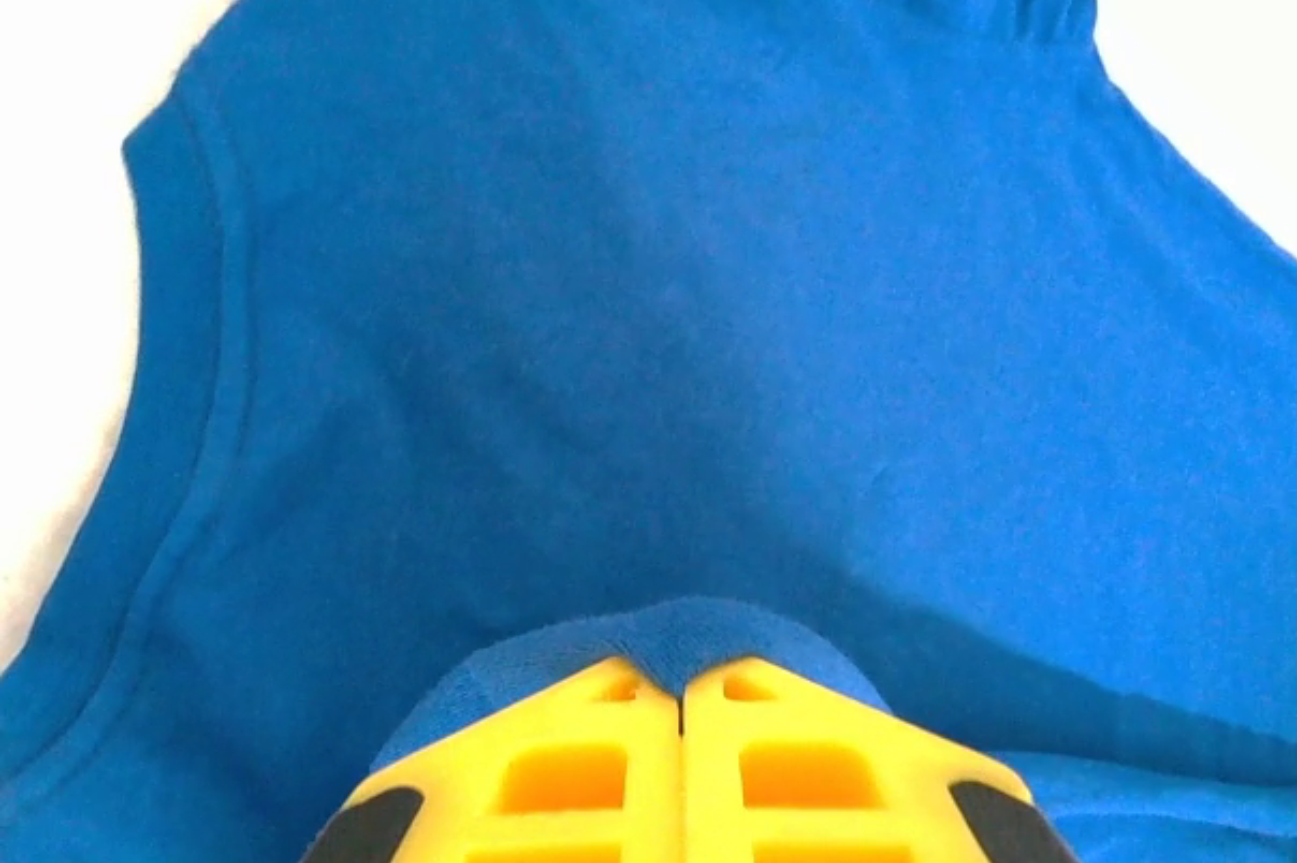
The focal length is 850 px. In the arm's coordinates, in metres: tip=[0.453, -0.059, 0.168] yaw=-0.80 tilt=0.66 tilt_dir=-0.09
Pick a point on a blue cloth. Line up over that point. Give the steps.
Blue cloth: at (640, 232)
Where the gripper would land: (397, 495)
Error right in the image ≈ 0.070 m
Error up in the image ≈ 0.070 m
Image right, in the arm's axes = (cos(yaw), sin(yaw)) = (cos(-0.80), sin(-0.80)) = (0.697, -0.717)
Image up, in the arm's axes = (-sin(yaw), cos(yaw)) = (0.717, 0.697)
Move = error right · image right + error up · image up = 0.070 · (0.697, -0.717) + 0.070 · (0.717, 0.697) = (0.099, -0.001) m
New position = tip + move = (0.453, -0.059) + (0.099, -0.001) = (0.552, -0.060) m
Length of the move = √(0.099² + (-0.001)²) = 0.099 m
Already lined up (within 0.02 m)? 0.099 ≥ 0.02, so no
